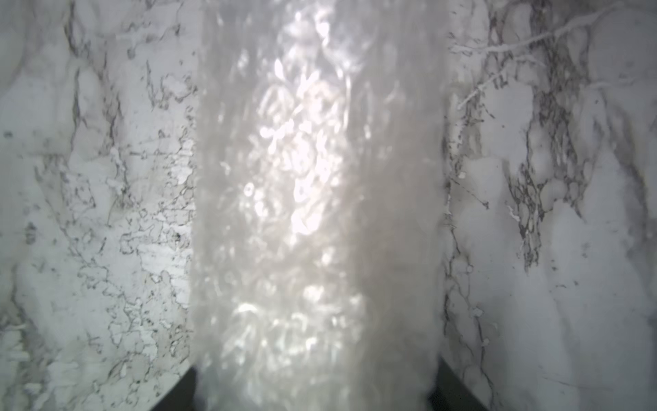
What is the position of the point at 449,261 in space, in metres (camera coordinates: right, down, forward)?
(0.081, 0.036, 0.146)

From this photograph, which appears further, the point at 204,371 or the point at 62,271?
the point at 62,271

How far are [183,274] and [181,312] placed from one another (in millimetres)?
20

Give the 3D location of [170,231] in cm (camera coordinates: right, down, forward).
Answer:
(-8.7, 1.6, 13.3)

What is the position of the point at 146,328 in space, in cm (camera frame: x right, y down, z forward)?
(-9.8, 6.7, 12.9)

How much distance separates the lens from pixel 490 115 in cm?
15.2

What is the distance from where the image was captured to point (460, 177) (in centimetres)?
14.8

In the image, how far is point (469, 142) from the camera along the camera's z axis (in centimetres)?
15.0

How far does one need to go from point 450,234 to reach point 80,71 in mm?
239

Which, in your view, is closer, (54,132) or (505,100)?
(54,132)

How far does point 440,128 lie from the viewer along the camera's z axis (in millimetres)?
146

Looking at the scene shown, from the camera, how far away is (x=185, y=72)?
137mm

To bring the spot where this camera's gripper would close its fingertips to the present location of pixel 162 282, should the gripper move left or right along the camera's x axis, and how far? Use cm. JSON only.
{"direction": "left", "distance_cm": 9.1}

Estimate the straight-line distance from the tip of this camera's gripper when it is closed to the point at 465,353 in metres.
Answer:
0.111

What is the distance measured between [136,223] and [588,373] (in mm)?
299

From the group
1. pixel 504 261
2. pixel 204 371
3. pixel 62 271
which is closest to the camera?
pixel 204 371

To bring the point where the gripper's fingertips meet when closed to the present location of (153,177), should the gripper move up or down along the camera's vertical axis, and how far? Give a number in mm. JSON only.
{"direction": "up", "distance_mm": 63}

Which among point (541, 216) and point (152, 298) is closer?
point (152, 298)

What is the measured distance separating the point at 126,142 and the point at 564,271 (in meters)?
0.286

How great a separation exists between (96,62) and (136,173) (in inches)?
2.55

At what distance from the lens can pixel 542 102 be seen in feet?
0.514

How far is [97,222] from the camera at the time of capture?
0.424ft

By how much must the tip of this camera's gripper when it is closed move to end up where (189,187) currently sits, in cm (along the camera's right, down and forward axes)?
(-7.8, -5.8, 3.9)

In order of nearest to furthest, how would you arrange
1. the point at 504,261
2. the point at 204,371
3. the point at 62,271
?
the point at 204,371, the point at 62,271, the point at 504,261

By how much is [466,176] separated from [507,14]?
10.9cm

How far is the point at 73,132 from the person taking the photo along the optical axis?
0.130 m

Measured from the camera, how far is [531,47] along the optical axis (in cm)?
15.7
